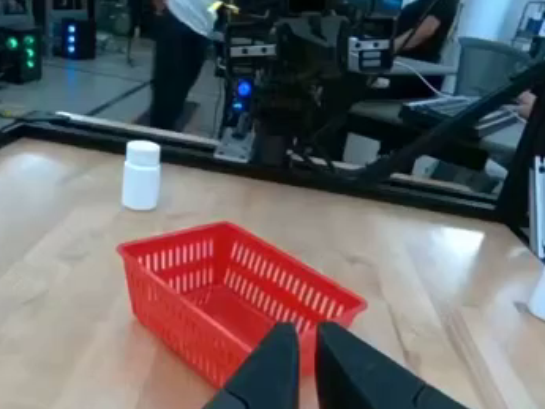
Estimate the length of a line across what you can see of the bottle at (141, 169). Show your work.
True size ≈ 7.4 cm
Opposite edges: (141, 141), (141, 209)
Size in the image = 209 − 141 = 68 px
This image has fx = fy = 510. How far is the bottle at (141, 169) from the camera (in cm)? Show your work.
Depth = focal length × true size ÷ size in the image = 510 × 7.4 ÷ 68 = 55.5 cm
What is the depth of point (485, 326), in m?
0.47
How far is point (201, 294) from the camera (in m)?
0.43
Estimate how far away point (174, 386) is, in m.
0.33
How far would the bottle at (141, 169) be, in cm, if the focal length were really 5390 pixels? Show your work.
Depth = focal length × true size ÷ size in the image = 5390 × 7.4 ÷ 68 = 586.6 cm
